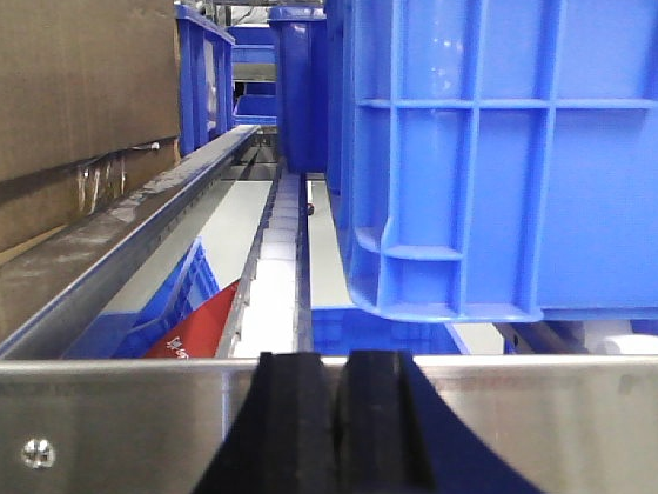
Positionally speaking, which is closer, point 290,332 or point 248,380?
point 248,380

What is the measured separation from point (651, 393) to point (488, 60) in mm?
123

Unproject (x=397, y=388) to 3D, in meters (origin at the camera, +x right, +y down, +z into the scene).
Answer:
(0.011, 0.024, 0.097)

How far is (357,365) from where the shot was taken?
0.337ft

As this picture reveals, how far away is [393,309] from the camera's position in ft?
0.797

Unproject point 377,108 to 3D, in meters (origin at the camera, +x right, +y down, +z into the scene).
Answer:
(0.019, -0.054, 0.226)

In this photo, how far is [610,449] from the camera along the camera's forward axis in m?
0.176

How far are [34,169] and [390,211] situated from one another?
201 millimetres

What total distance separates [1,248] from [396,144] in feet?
0.684

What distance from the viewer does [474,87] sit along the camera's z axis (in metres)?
0.208

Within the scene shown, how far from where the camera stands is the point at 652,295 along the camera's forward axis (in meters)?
0.257

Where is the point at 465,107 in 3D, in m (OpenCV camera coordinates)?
(0.050, -0.051, 0.210)

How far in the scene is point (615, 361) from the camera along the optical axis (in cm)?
17.2

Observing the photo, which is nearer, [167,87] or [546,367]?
[546,367]

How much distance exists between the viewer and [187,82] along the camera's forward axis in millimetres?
674

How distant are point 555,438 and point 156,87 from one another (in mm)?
447

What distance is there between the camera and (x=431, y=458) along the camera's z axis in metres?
0.076

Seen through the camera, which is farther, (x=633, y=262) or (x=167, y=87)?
(x=167, y=87)

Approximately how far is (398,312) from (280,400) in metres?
0.155

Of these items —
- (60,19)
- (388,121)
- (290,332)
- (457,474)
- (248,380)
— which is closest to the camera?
(457,474)

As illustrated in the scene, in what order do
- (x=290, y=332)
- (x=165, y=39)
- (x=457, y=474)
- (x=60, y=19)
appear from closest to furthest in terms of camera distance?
(x=457, y=474), (x=290, y=332), (x=60, y=19), (x=165, y=39)

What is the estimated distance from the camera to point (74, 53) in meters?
0.358

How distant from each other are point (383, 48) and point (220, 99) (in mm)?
738
